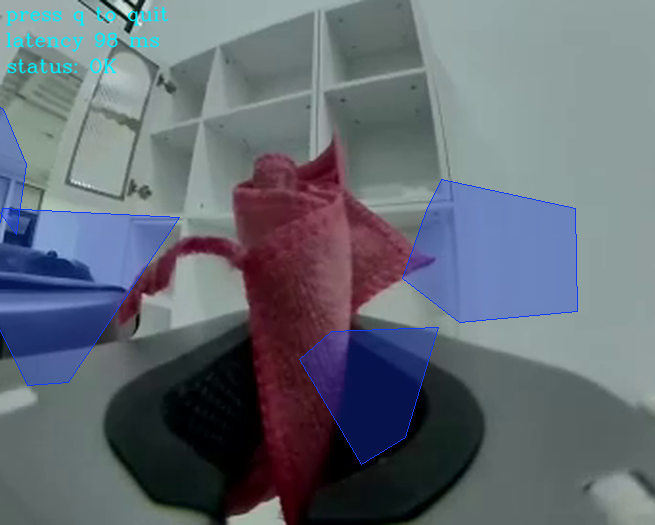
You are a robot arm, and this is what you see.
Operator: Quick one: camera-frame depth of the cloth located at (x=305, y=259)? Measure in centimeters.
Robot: 8.4cm.
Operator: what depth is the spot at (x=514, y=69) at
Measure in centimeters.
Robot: 64.1cm.
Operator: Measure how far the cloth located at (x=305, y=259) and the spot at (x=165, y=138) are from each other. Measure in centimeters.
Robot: 107.7cm.
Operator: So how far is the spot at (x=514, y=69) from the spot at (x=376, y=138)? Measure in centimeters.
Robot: 47.2cm.
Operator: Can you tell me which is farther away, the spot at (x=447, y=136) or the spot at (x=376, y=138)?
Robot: The spot at (x=376, y=138).
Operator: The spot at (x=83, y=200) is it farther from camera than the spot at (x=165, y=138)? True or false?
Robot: False.
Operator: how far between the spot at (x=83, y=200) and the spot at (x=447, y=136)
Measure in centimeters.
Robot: 98.7cm.
